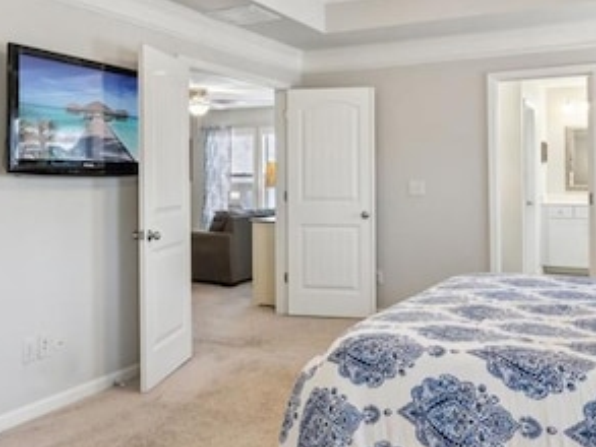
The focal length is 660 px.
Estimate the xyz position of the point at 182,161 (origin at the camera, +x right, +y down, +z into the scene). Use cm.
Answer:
(-73, -39, 407)

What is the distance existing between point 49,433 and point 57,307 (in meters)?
0.64

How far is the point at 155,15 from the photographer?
394 centimetres

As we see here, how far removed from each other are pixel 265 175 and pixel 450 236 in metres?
5.08

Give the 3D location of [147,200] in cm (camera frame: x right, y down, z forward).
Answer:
(-83, -13, 361)

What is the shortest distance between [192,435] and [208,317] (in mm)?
2474

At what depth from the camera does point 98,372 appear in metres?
3.69

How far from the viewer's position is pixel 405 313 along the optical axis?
8.21 ft

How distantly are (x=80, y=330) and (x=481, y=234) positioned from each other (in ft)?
10.1

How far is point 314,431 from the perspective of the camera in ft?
6.90

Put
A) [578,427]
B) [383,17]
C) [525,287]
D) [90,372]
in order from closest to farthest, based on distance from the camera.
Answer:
[578,427]
[525,287]
[90,372]
[383,17]

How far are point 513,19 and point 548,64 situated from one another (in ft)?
1.74

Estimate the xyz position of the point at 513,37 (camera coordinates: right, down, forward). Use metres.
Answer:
(1.61, -1.40, 4.90)

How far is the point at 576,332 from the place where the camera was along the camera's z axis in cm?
227

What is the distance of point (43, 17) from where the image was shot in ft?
10.7

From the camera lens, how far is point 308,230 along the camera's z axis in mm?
5534

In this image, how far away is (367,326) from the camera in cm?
232

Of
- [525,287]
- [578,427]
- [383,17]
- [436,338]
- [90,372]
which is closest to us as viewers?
[578,427]

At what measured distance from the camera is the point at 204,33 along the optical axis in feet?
14.5

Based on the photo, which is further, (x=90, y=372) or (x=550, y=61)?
(x=550, y=61)

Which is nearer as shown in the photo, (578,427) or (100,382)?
(578,427)

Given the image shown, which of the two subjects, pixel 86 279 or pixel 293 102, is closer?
pixel 86 279

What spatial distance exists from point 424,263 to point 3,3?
3647 millimetres
